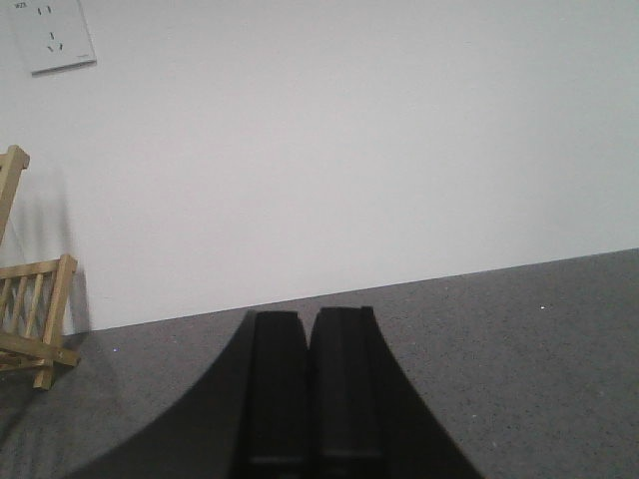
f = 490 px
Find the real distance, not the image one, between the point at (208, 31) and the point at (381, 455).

Around 630 mm.

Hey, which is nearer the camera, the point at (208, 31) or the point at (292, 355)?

Pretty sure it's the point at (292, 355).

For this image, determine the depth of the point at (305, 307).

Approximately 685 mm.

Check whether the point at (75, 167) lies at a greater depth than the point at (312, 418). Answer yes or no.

Yes.

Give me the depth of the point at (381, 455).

Approximately 70 mm.

